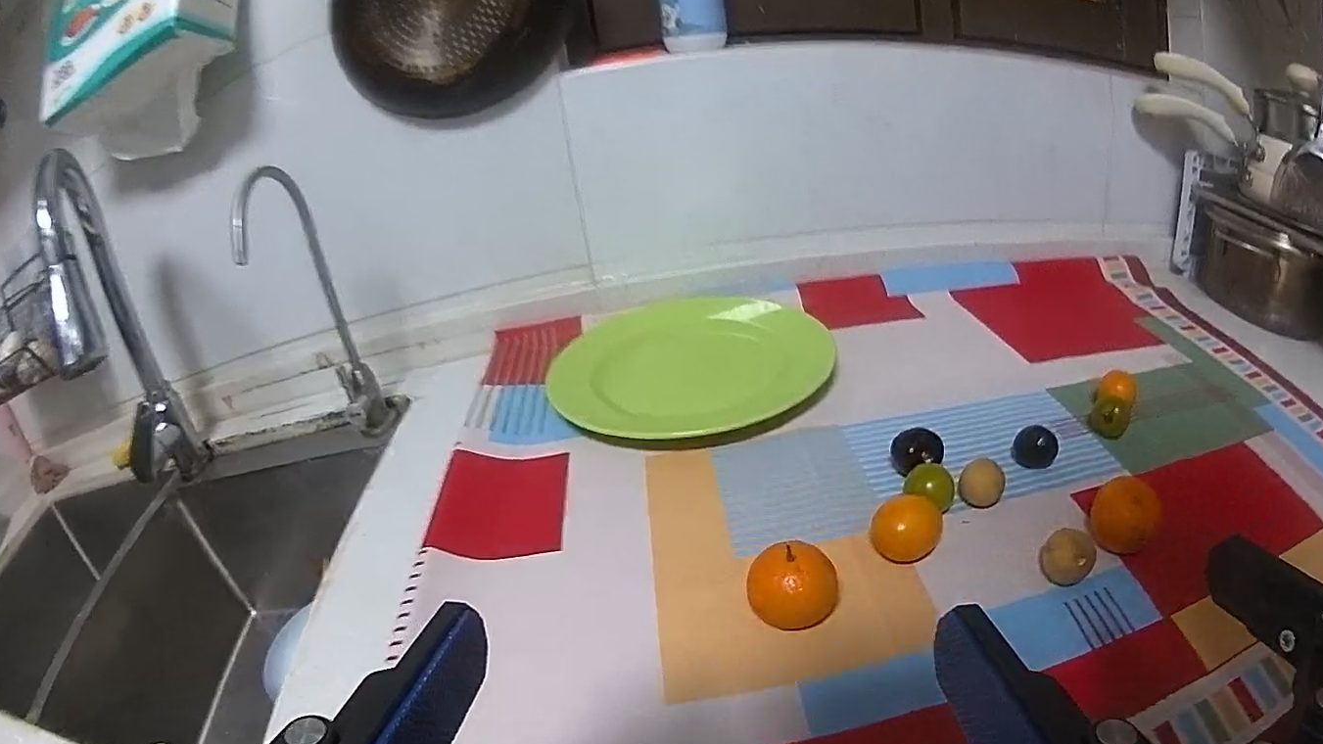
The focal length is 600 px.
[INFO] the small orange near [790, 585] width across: 3.9 centimetres
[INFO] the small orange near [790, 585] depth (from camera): 24.5 centimetres
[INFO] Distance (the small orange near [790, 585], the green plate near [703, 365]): 24.7 centimetres
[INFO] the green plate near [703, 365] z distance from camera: 45.8 centimetres
